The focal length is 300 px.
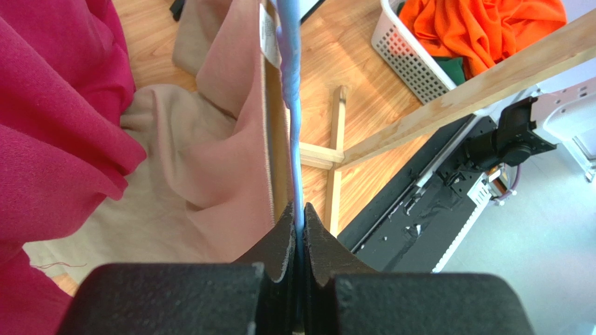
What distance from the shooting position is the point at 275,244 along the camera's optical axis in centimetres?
9.3

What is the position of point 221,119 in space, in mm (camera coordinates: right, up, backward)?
(-105, 66, -394)

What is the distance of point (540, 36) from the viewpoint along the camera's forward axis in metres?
0.486

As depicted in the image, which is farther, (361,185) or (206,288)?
(361,185)

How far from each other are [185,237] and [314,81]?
0.319 m

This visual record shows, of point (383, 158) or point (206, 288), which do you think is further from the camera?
point (383, 158)

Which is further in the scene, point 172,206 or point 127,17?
point 127,17

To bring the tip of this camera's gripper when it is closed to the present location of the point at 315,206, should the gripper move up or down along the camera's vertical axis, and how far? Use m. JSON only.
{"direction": "down", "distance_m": 0.035}

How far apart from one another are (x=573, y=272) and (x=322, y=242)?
78.0 cm

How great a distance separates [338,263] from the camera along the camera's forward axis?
0.078 m

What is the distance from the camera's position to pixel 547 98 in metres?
0.437

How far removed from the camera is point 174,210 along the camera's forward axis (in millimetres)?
364

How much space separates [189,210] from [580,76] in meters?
0.839

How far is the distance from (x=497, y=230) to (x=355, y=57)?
422 mm

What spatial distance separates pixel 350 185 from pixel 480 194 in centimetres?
27.7

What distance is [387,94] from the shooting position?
0.558 meters

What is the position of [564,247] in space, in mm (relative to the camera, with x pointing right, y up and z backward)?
(544, -160, -621)

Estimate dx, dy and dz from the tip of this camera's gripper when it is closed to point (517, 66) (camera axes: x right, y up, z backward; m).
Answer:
(0.152, 0.092, -0.060)

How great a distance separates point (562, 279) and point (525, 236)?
11.8 centimetres

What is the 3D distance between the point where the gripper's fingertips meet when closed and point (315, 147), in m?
0.282

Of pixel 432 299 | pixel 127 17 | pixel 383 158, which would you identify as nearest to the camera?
pixel 432 299

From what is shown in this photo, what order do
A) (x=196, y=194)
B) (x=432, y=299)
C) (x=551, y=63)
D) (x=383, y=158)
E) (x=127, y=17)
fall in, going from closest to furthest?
(x=432, y=299) < (x=551, y=63) < (x=196, y=194) < (x=127, y=17) < (x=383, y=158)

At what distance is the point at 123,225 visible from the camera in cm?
34.8

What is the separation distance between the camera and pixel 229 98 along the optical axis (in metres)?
0.365

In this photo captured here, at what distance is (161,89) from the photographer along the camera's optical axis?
1.111ft

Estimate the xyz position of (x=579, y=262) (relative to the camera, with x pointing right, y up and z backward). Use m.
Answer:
(0.580, -0.192, -0.626)

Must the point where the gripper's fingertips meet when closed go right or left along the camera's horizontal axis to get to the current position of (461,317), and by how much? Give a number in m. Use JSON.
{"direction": "right", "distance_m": 0.017}
